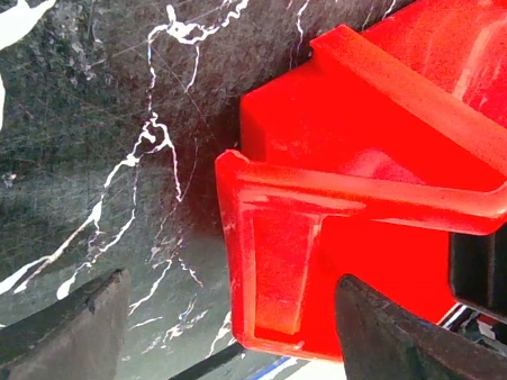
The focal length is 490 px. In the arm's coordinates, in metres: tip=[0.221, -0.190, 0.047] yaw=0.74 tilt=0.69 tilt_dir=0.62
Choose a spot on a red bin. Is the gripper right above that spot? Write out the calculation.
Red bin: pixel (409, 136)
Going straight down, the gripper lands at: (226, 276)
Error right in the picture: about 0.052 m
Error up in the picture: about 0.039 m
Picture right, in the arm's axes = (cos(yaw), sin(yaw)) = (cos(0.74), sin(0.74)) = (0.738, 0.674)
Picture up, in the arm's axes = (-sin(yaw), cos(yaw)) = (-0.674, 0.738)
Move = error right * picture right + error up * picture up = 0.052 * (0.738, 0.674) + 0.039 * (-0.674, 0.738) = (0.012, 0.064) m
New position = tip + move = (0.221, -0.190) + (0.012, 0.064) = (0.233, -0.126) m
Length of the move = sqrt(0.012^2 + 0.064^2) = 0.065 m
Lined up (within 0.02 m)? 0.065 >= 0.02, so no
